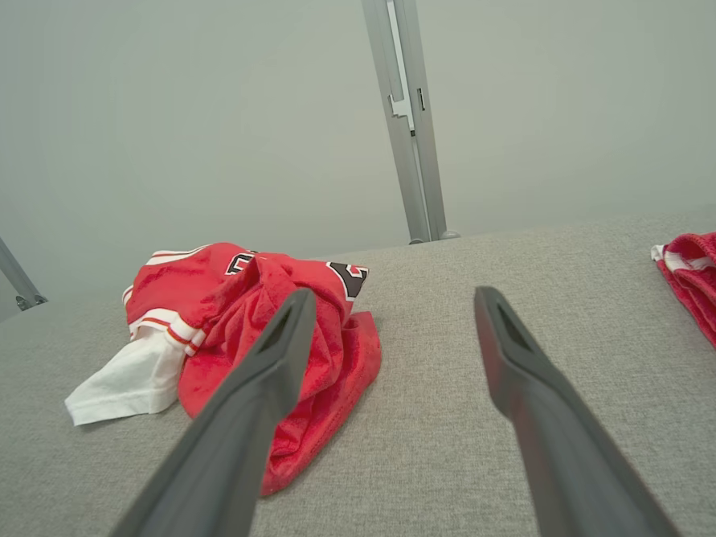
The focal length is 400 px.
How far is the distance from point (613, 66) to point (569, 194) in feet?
0.689

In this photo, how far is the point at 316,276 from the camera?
257 millimetres

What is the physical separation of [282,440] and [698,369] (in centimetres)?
24.9

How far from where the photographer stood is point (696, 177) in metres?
0.627

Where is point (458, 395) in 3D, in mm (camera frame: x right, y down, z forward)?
(63, 80, 246)

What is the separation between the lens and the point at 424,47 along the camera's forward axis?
619 mm

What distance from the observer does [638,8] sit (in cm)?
53.6

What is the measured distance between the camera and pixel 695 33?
1.751ft

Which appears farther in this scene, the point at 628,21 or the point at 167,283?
the point at 628,21

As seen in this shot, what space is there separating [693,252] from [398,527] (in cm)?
28.5

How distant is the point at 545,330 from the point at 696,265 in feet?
0.420

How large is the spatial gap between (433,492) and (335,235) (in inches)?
25.03

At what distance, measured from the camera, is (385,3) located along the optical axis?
59.8 cm

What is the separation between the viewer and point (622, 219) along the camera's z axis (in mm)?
411

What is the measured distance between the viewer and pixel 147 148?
78.6cm

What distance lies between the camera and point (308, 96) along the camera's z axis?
2.236ft

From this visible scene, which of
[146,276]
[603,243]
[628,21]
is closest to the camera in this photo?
[603,243]

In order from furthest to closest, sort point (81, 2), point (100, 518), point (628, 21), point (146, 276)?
point (81, 2)
point (628, 21)
point (146, 276)
point (100, 518)

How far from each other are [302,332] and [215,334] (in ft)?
0.673

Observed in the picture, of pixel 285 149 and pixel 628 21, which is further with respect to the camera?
pixel 285 149

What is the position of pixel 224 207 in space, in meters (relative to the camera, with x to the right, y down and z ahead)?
(-0.271, -0.124, 0.820)

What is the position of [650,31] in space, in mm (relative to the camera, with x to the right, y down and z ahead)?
(431, -350, 545)

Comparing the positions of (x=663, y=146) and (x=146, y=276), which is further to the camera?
(x=663, y=146)
